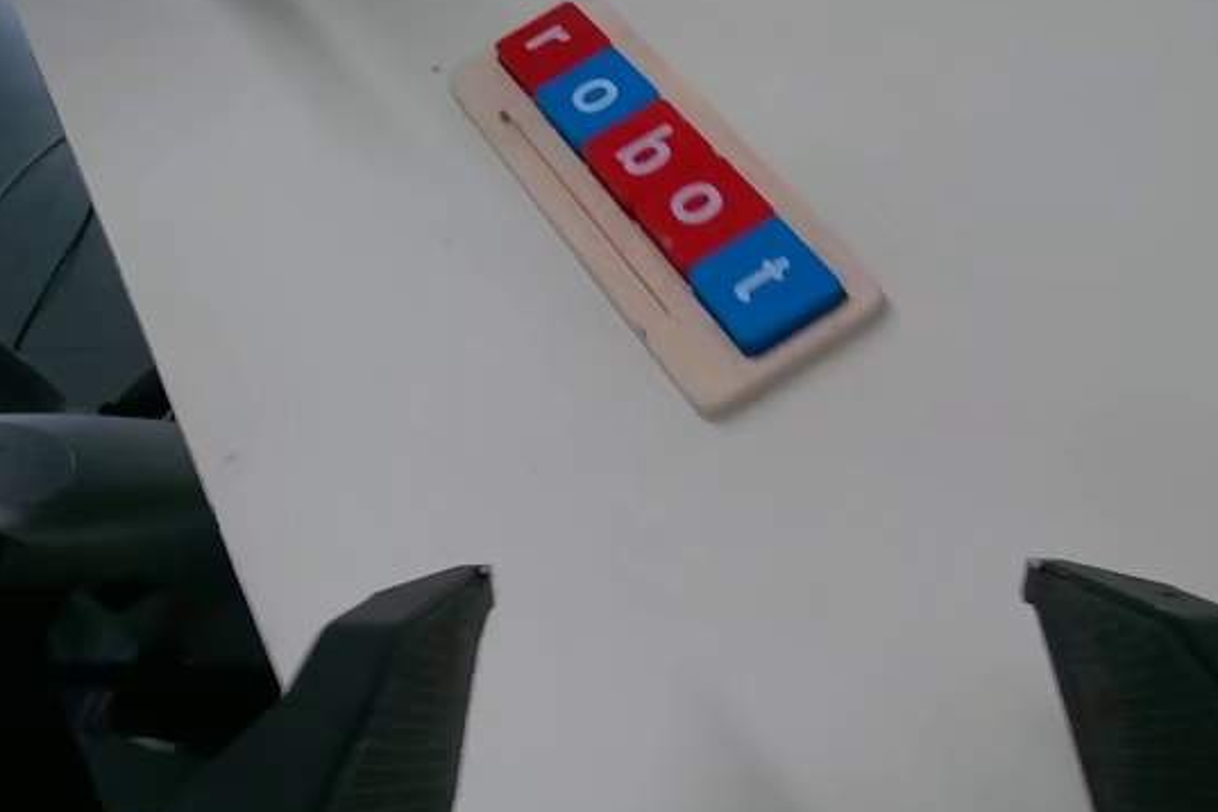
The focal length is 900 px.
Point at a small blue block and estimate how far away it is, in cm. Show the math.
Pixel: (765, 284)
Endpoints: (715, 318), (813, 253)
Size in pixels = √((813 - 715)² + (318 - 253)²) = 118 px
True size ≈ 3.2 cm
Distance from the camera = focal length · true size / size in pixels = 900 · 3.2 / 118 = 24.4 cm
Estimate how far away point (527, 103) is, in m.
0.281
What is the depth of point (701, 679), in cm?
19.3
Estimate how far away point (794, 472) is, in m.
0.215
